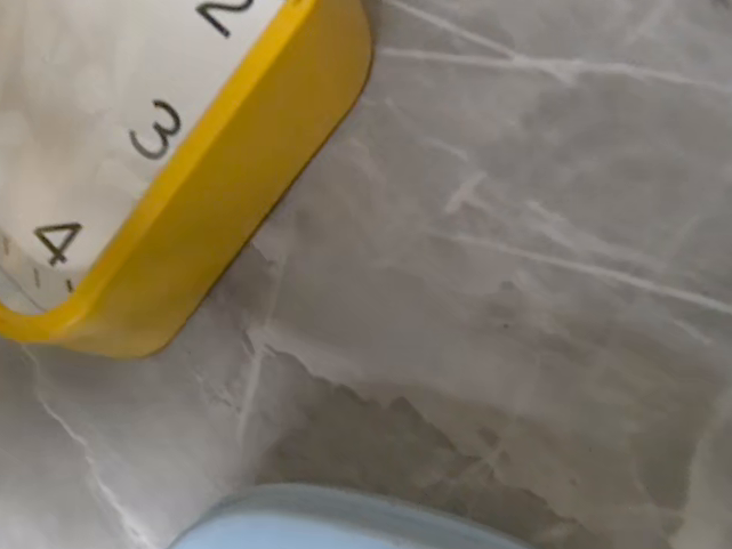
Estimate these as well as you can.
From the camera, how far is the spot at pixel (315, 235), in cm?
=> 17.8
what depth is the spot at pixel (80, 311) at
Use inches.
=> 5.5
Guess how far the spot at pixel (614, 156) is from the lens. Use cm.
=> 17.1
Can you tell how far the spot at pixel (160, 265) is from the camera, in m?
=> 0.151
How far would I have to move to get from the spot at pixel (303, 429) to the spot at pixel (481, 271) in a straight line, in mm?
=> 51
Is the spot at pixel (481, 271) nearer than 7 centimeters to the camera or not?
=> Nope.
